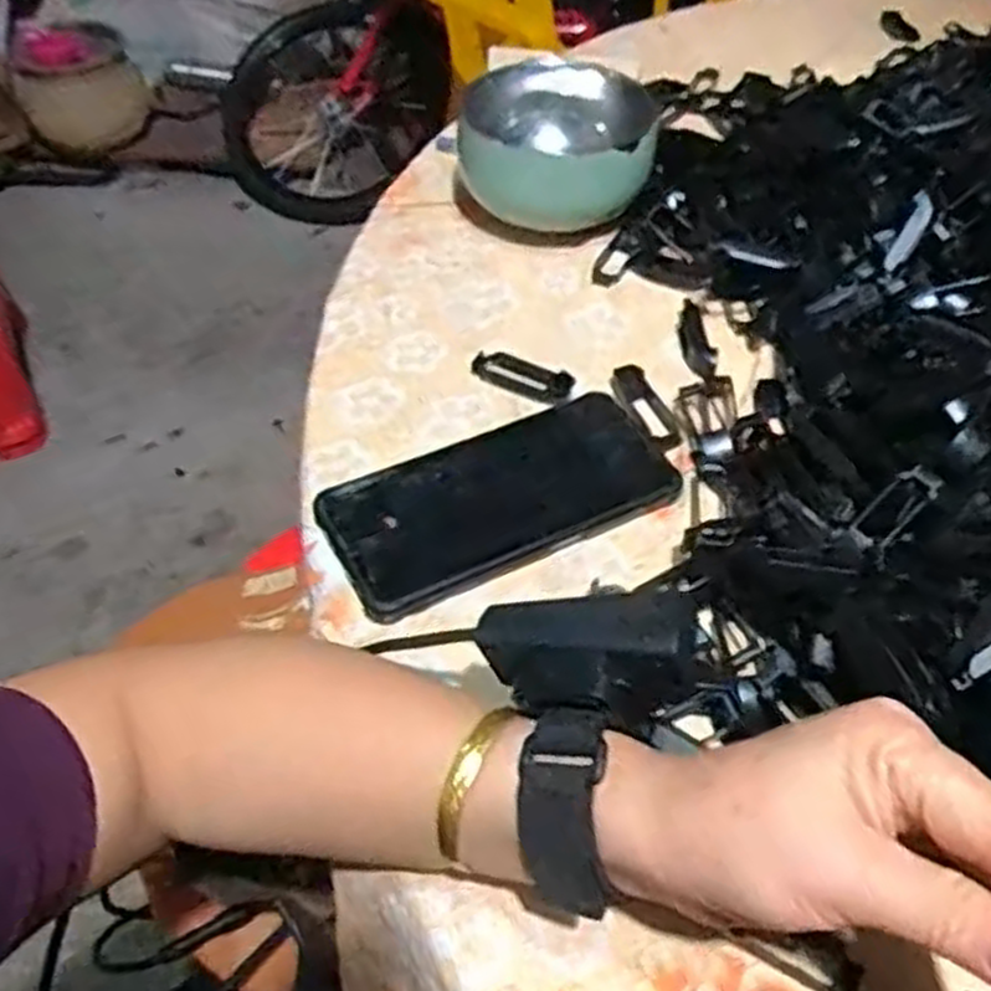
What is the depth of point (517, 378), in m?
0.508
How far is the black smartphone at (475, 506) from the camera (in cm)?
45.5
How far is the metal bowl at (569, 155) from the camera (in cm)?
61.9
